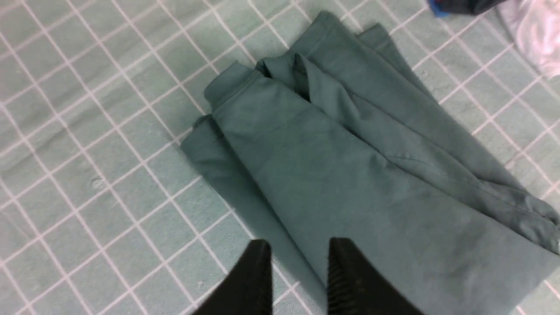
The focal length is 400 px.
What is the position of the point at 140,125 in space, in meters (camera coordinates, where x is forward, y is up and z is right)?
(0.429, 0.043, -0.159)

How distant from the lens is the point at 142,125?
1.407 ft

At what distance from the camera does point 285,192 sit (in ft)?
1.226

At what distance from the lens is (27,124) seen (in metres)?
0.422

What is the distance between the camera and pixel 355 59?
0.455m

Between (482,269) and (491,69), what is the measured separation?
0.240m

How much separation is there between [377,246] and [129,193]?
0.253 m

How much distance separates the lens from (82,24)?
0.461 m

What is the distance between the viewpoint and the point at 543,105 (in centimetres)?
46.1

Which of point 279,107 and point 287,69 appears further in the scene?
point 287,69

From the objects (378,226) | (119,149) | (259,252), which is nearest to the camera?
(259,252)

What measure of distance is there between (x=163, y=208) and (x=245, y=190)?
88 millimetres

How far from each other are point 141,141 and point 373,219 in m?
0.254

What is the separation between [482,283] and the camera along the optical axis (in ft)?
1.215

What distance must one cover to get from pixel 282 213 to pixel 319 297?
89mm

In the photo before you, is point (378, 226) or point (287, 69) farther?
point (287, 69)

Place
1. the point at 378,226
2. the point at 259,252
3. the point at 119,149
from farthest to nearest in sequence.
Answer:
1. the point at 119,149
2. the point at 378,226
3. the point at 259,252

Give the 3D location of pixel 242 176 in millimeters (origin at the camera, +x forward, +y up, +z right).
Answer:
(395, -12, -46)

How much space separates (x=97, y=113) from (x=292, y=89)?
0.212m

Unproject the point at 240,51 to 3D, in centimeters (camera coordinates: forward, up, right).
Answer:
(46.1, 13.2, -5.5)

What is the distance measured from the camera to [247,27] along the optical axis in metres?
0.470

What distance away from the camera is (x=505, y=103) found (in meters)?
0.458
